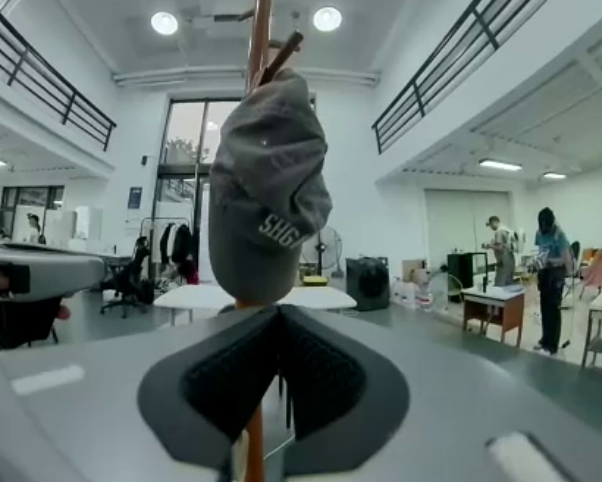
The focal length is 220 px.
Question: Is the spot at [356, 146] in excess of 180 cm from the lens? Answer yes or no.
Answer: yes

